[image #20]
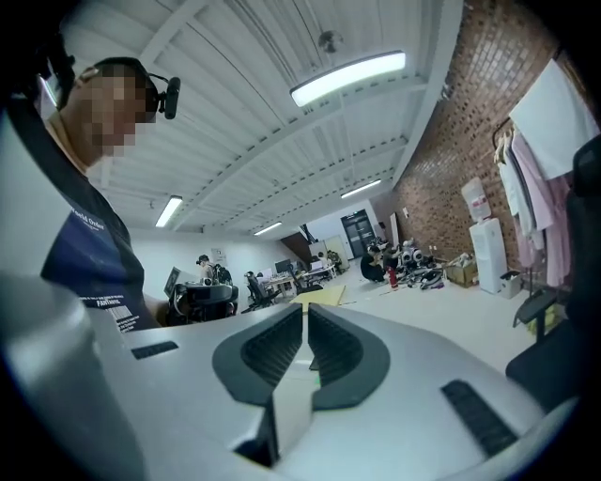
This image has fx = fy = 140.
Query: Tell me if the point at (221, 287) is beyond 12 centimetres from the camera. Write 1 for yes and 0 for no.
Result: 1
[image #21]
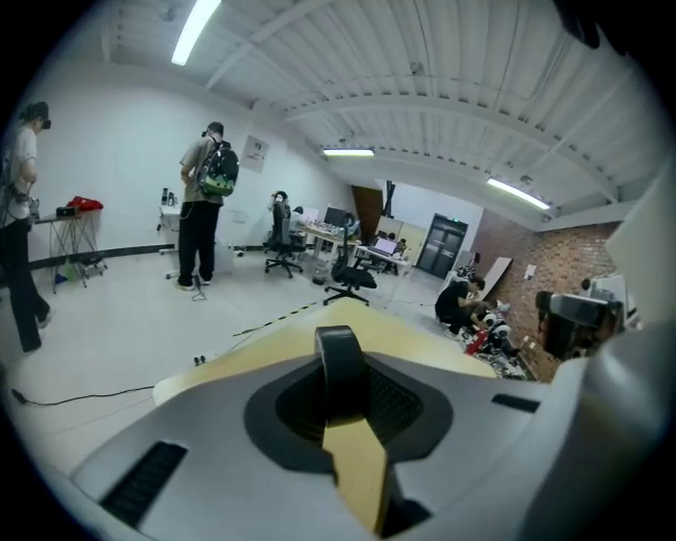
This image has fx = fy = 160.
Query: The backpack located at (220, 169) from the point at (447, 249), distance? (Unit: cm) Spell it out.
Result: six hundred ninety-three centimetres
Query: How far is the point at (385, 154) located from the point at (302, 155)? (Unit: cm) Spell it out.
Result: one hundred ninety-two centimetres
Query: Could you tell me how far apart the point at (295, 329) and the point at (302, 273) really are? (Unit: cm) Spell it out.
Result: two hundred forty-four centimetres
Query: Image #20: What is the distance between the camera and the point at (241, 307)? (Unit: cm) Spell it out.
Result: three hundred eighty-nine centimetres
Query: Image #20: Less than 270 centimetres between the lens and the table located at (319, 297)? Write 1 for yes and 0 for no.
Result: 1
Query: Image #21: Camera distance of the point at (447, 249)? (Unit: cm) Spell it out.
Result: five hundred sixty-two centimetres
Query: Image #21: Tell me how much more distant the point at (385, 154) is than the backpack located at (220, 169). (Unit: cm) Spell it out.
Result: two hundred three centimetres
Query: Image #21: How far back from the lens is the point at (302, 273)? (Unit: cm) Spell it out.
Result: two hundred seventy-five centimetres
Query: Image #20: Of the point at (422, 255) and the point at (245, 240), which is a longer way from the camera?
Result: the point at (245, 240)
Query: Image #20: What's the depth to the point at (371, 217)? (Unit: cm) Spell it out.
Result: six hundred twenty-three centimetres
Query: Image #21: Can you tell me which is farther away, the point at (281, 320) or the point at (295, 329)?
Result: the point at (281, 320)
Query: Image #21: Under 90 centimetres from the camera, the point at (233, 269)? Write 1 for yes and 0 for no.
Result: 0
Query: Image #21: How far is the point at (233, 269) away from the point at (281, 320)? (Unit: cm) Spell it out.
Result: one hundred twenty-seven centimetres
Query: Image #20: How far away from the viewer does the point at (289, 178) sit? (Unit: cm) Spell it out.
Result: three hundred six centimetres
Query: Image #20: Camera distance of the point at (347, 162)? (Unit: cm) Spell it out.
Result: two hundred eighty-two centimetres
